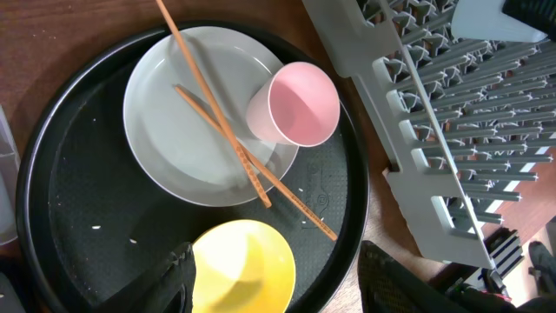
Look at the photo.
remaining stroke from fingertips to the yellow bowl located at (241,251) (centimetres) = 16.6
side offset from the jaws to the yellow bowl (centimetres; count right as positive) = -4.0
